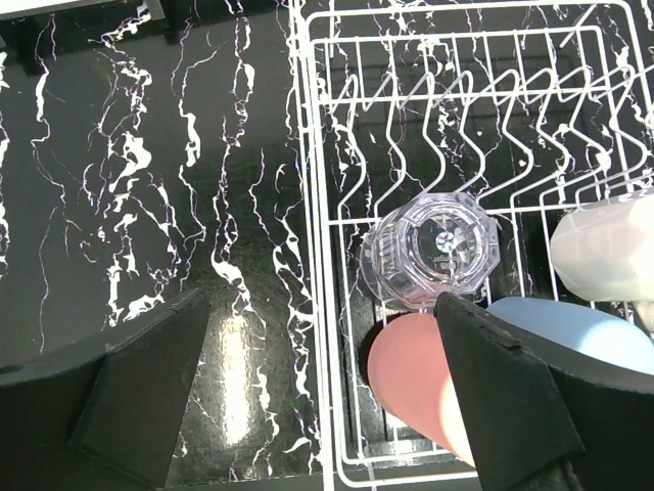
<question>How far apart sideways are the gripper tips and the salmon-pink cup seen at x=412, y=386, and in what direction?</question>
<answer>5cm right</answer>
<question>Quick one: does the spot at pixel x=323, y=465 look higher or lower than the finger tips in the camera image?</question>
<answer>lower</answer>
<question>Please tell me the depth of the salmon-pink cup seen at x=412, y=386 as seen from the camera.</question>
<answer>23cm</answer>
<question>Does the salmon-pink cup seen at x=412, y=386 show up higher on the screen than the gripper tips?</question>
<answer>no</answer>
